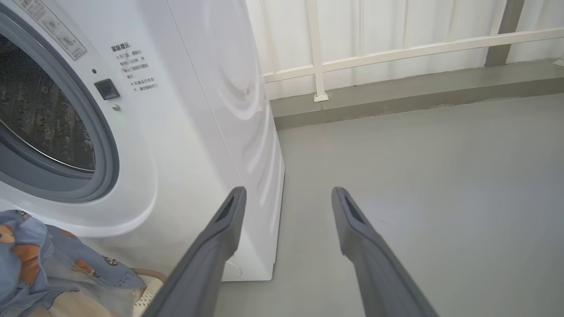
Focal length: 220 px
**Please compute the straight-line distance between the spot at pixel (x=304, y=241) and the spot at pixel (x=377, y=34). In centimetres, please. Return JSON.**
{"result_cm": 80.9}

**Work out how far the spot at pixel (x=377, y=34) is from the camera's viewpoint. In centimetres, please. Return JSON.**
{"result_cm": 82.0}

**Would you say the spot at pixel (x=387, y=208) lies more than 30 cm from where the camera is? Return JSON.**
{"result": true}

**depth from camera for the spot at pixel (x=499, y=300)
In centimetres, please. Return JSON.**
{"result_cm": 32.7}

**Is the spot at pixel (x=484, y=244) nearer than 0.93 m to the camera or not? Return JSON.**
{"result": true}

